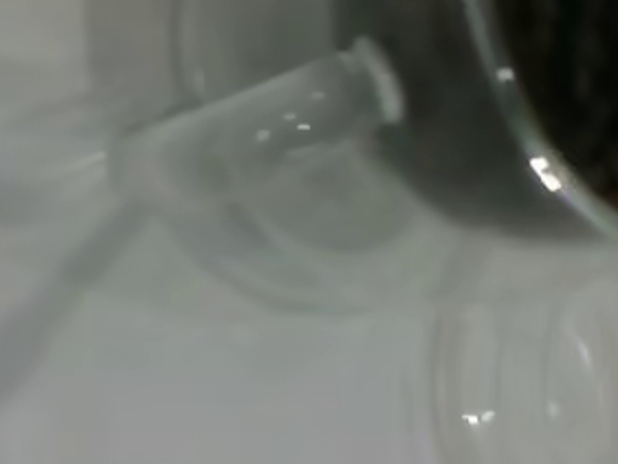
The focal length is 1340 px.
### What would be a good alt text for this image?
Blurry close-up of clear, glass-like objects on a pale surface.

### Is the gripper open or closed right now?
I can't tell, because no gripper fingers can be clearly made out.

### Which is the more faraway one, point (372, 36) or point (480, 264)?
point (480, 264)

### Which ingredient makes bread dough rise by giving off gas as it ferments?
Yeast

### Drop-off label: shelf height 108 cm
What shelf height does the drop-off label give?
108 cm

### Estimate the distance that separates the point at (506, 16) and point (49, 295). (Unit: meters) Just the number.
0.089

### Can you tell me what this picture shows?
It's a blurry close-up of several clear, glassy-looking objects on a pale surface, with a dark, shiny-rimmed round shape in the upper right corner.

